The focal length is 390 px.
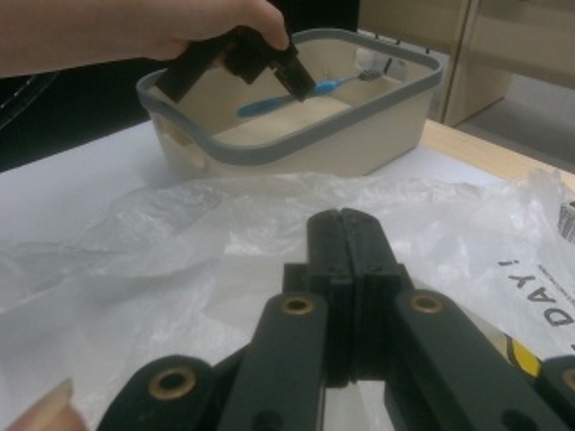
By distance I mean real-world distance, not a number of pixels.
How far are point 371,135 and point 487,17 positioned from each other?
56.17 inches

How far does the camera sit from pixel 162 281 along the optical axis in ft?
1.00

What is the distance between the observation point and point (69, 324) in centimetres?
27.8

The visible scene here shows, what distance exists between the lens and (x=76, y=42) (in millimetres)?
243

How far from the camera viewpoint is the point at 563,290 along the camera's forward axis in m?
0.26

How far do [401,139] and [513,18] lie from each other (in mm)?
1346

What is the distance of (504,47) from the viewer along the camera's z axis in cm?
143.7

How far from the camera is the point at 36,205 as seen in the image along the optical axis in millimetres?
383

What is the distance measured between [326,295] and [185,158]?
11.92 inches

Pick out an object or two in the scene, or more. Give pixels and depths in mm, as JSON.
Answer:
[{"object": "plastic bag", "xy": [194, 230], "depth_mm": 328}]

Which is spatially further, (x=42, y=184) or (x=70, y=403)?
(x=42, y=184)

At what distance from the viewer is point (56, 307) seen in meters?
0.29

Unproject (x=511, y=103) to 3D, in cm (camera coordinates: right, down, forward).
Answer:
(117.6, -59.0, 199.1)

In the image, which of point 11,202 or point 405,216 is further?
point 11,202

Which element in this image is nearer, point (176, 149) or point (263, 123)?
point (176, 149)

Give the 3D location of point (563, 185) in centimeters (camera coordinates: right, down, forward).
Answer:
(21.5, -2.3, 29.3)

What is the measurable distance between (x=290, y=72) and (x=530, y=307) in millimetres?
265

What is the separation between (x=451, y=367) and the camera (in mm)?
54
